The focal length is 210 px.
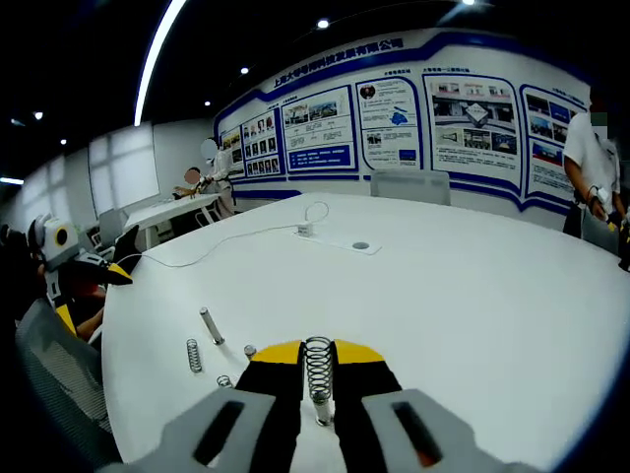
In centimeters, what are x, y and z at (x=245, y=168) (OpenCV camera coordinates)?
(-140.9, -143.0, 363.6)

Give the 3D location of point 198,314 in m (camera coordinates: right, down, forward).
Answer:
(-0.203, 0.120, 0.293)

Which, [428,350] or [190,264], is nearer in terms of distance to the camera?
[428,350]

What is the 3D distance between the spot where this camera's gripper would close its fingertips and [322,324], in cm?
15.2

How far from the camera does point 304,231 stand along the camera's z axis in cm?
56.6

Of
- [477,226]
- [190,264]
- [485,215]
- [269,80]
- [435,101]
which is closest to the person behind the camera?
[190,264]

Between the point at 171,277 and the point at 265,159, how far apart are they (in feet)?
10.46

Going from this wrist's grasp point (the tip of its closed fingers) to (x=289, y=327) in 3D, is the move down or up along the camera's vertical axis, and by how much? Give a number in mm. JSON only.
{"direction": "down", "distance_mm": 54}

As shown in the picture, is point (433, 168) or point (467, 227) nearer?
point (467, 227)

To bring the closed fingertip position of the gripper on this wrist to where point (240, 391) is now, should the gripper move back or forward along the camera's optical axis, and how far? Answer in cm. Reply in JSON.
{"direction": "back", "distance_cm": 7.1}

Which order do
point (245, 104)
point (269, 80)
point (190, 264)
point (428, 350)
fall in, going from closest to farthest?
1. point (428, 350)
2. point (190, 264)
3. point (269, 80)
4. point (245, 104)

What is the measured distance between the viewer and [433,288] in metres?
0.31

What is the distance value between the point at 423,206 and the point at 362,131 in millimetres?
1612

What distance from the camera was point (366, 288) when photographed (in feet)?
1.10

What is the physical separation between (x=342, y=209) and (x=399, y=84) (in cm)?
176.9

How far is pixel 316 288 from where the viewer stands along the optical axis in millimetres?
351

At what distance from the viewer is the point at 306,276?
0.39 m

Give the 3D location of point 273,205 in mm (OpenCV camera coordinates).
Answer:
(-238, -198, 1050)

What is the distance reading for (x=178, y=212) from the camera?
1759 mm

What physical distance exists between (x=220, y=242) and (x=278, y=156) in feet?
8.96

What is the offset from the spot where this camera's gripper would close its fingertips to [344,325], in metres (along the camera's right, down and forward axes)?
(0.030, 0.049, 0.138)

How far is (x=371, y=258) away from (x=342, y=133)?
2.19 metres

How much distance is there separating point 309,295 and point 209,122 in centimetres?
518.4

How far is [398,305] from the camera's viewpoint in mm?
284

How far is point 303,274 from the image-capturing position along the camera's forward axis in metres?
0.40

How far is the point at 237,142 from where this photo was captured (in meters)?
3.50

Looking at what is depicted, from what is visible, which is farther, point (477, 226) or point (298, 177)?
point (298, 177)
